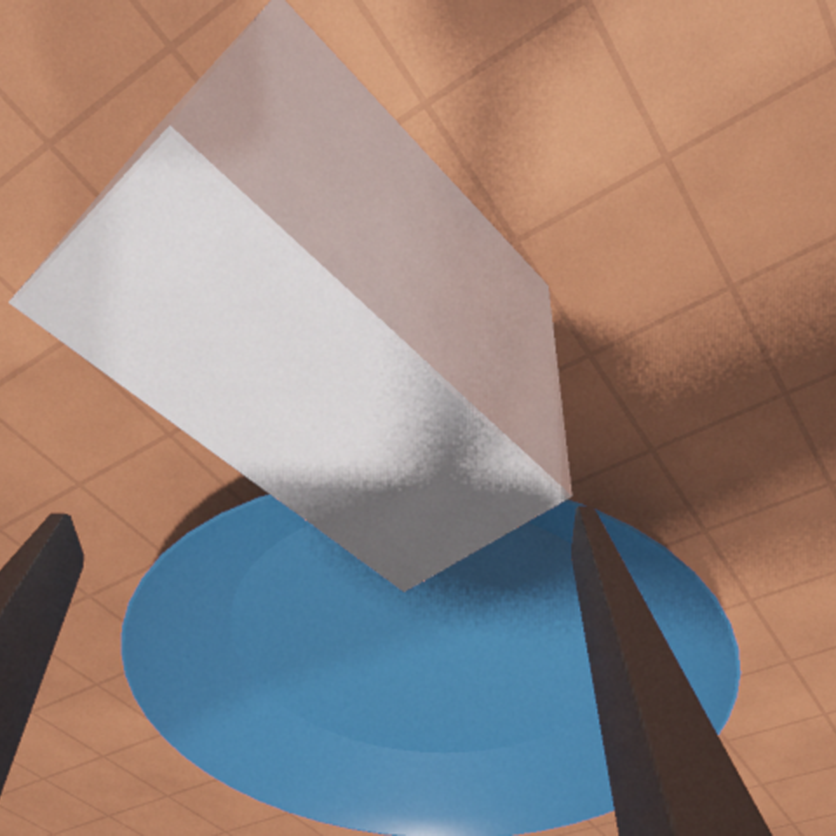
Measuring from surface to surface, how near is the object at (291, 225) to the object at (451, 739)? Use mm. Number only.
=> 18
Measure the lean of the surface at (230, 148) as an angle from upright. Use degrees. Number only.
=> 0
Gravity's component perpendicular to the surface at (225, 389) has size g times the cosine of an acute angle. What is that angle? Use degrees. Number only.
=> 0
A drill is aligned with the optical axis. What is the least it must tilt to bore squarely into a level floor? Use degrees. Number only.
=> 39
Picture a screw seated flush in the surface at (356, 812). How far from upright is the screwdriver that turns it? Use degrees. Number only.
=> 38
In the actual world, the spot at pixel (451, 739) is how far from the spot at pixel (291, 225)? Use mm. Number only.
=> 308
